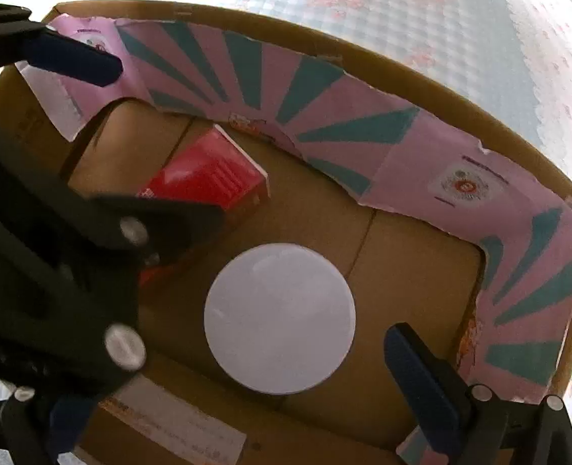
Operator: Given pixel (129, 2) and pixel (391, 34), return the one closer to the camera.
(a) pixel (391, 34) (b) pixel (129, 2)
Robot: b
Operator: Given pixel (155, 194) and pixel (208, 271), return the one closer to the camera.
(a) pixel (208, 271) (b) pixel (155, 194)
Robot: b
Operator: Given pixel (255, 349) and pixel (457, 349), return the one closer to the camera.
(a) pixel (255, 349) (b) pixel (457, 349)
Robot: a
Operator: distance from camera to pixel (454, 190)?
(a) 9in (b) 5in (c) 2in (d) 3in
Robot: b
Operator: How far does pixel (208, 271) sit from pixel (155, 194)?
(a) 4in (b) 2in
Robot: b
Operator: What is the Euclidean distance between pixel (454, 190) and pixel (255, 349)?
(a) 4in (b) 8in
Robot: a
